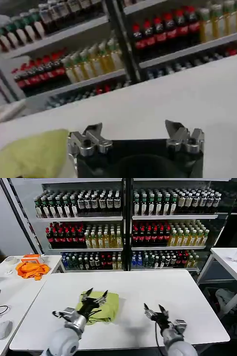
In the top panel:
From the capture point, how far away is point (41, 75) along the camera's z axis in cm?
126.5

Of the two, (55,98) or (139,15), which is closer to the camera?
(139,15)

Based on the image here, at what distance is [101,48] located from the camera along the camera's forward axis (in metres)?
1.141

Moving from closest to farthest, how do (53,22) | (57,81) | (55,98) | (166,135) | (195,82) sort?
1. (166,135)
2. (195,82)
3. (53,22)
4. (57,81)
5. (55,98)

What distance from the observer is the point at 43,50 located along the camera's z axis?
4.954 ft

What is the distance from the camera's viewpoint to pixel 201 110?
36.2cm

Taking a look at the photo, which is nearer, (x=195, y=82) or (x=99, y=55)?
(x=195, y=82)

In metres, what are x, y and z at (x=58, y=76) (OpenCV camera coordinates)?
(-0.455, -0.093, 1.261)

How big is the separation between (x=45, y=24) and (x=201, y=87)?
1.127 meters

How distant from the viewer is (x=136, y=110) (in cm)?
46.7

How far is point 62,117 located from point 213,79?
527mm

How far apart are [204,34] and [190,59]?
27.2 centimetres

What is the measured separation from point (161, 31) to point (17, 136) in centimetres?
95.1

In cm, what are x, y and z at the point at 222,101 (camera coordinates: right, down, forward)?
(24.8, 3.0, 36.1)

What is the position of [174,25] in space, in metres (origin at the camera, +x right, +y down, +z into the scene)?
(0.359, -0.406, 1.011)

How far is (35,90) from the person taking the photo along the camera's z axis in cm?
133.8

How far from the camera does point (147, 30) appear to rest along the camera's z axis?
1050 mm

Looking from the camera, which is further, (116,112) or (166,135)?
(116,112)

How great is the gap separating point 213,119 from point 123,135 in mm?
205

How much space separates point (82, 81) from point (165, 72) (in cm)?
63.8

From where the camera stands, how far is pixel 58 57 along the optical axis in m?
1.246

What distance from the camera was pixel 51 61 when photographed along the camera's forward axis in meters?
1.241

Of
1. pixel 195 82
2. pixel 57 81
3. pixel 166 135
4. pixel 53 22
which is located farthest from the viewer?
pixel 57 81
